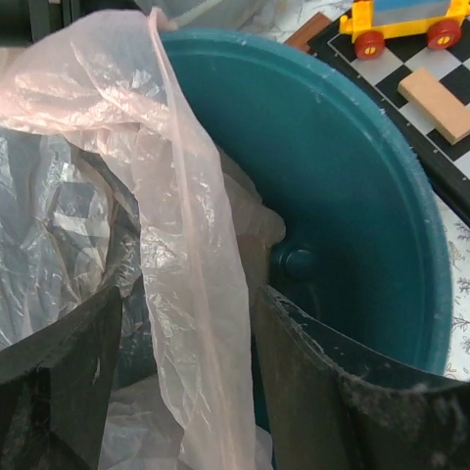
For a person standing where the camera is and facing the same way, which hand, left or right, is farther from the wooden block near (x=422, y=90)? left
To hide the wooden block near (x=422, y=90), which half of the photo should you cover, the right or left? right
